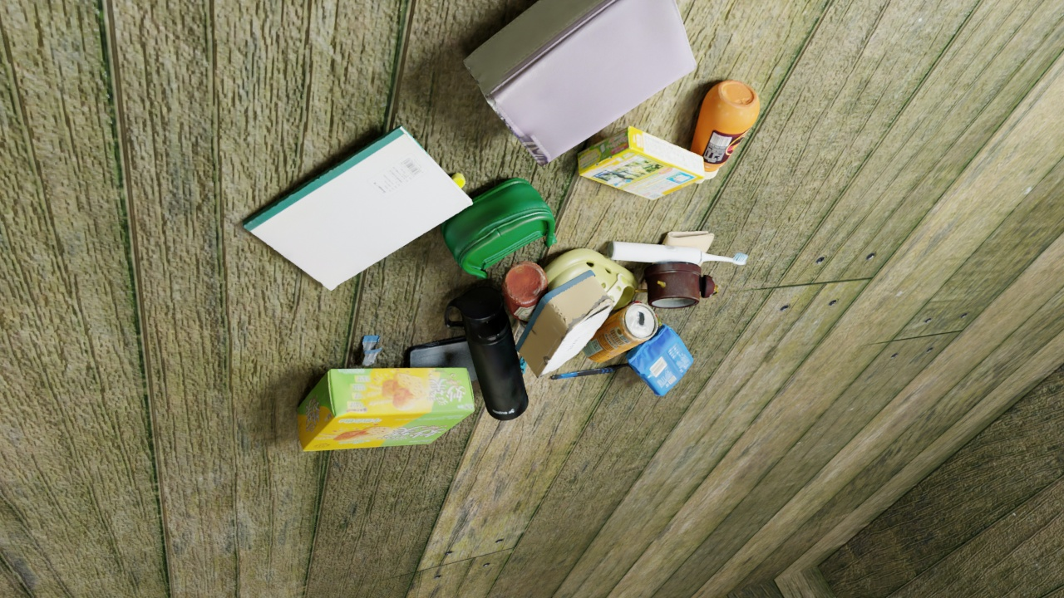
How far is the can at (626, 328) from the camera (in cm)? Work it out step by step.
Edge pixels: (584, 352), (655, 313)
Physical size across the view ≈ 12.3 cm
Size in the image = sqrt((655 - 584)^2 + (352 - 313)^2) = 81 px
Focal length ≈ 760 px
Distance from the camera = focal length * physical size / size in the image = 760 * 12.3 / 81 = 115.4 cm
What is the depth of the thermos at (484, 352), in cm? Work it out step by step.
Edge pixels: (465, 291), (523, 412)
Physical size across the view ≈ 19.5 cm
Size in the image = sqrt((523 - 465)^2 + (412 - 291)^2) = 134 px
Distance from the camera = focal length * physical size / size in the image = 760 * 19.5 / 134 = 110.6 cm
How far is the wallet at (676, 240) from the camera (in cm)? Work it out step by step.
Edge pixels: (638, 288), (714, 237)
Physical size across the view ≈ 13.9 cm
Size in the image = sqrt((714 - 638)^2 + (288 - 237)^2) = 92 px
Distance from the camera = focal length * physical size / size in the image = 760 * 13.9 / 92 = 114.8 cm
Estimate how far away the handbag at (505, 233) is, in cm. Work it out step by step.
Edge pixels: (450, 252), (548, 205)
Physical size across the view ≈ 13.3 cm
Size in the image = sqrt((548 - 450)^2 + (252 - 205)^2) = 109 px
Distance from the camera = focal length * physical size / size in the image = 760 * 13.3 / 109 = 92.7 cm
